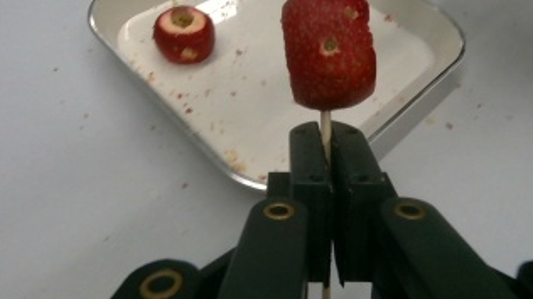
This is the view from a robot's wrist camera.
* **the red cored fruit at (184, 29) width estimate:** 27 mm.
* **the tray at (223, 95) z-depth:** 173 mm.
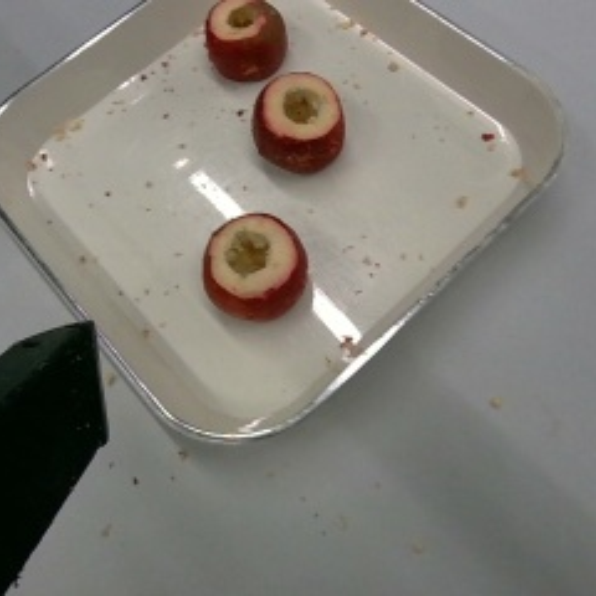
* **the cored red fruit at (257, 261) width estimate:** 28 mm.
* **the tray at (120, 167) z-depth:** 189 mm.
